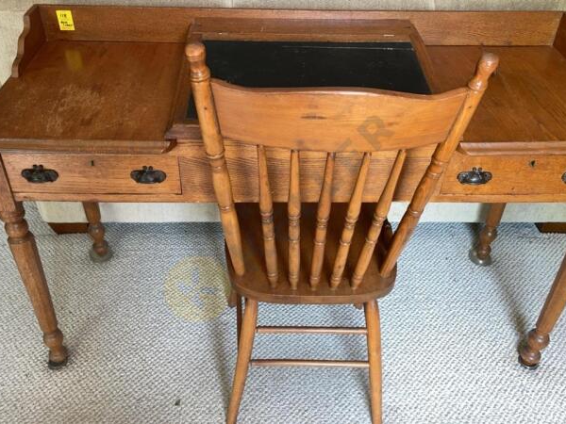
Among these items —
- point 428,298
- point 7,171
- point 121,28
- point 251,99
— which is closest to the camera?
point 251,99

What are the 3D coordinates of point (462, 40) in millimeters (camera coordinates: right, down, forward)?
(461, -442, 1418)

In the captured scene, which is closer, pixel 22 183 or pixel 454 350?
pixel 22 183

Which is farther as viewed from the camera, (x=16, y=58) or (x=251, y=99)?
(x=16, y=58)

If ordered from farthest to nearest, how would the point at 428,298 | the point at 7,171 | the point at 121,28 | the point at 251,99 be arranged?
the point at 428,298, the point at 121,28, the point at 7,171, the point at 251,99

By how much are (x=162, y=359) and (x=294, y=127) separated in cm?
93

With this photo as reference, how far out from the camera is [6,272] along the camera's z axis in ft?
5.64

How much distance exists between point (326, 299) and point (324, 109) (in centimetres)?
46

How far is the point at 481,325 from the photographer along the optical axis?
5.25 ft

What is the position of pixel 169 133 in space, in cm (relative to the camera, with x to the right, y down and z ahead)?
(-21, -15, 102)

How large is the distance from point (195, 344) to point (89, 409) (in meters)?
0.31

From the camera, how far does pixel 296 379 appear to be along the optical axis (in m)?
1.44

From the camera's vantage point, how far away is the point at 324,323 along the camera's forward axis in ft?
5.22

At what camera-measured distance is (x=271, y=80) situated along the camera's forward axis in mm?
1154

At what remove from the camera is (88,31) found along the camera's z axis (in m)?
1.38

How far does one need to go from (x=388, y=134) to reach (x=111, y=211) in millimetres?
1199

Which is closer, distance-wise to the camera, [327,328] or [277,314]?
[327,328]

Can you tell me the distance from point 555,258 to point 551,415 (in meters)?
0.62

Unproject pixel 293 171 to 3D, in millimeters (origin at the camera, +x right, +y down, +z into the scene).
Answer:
(17, -64, 852)

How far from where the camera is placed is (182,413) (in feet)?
4.45

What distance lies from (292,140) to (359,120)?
10 centimetres

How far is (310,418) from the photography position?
1353 mm

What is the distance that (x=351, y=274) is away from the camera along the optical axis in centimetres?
113
